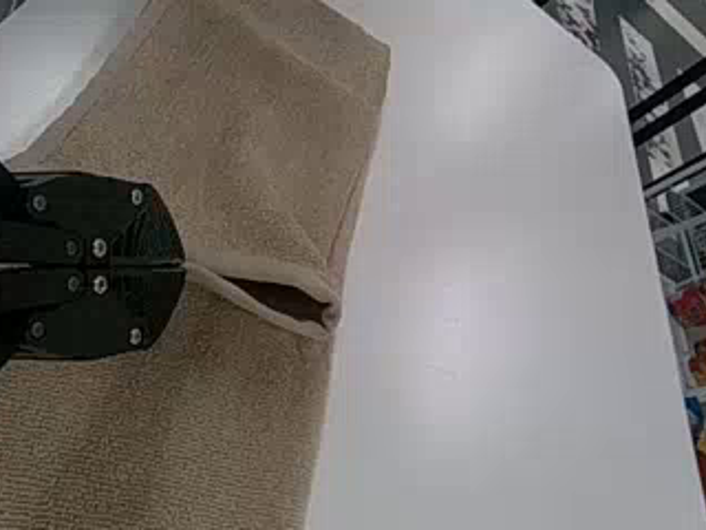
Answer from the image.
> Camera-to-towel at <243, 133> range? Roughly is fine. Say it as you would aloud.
twenty-nine centimetres
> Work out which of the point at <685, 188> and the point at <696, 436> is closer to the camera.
the point at <696, 436>
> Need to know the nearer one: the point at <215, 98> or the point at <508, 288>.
the point at <215, 98>
